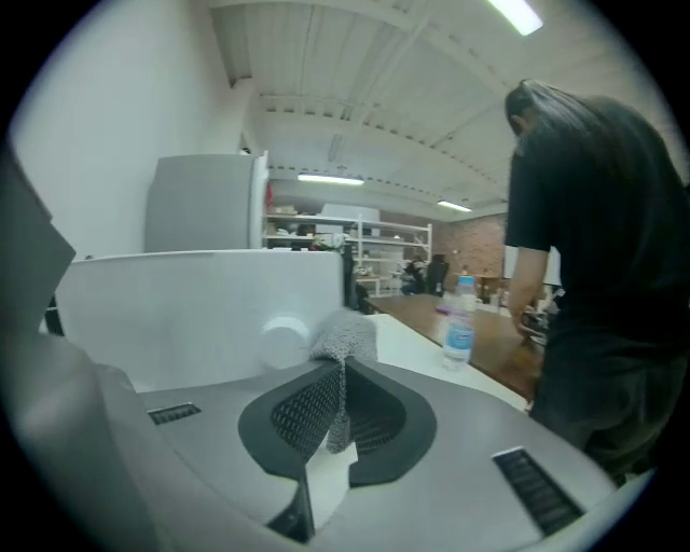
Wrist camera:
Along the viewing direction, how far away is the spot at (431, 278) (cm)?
Around 296.2cm.
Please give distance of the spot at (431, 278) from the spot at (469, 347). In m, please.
Best guess: 3.042m.
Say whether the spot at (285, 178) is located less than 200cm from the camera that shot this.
no
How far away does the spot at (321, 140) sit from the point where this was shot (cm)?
Approximately 245.4cm.
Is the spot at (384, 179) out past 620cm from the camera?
no
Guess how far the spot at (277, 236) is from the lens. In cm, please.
Close to 319.5cm.
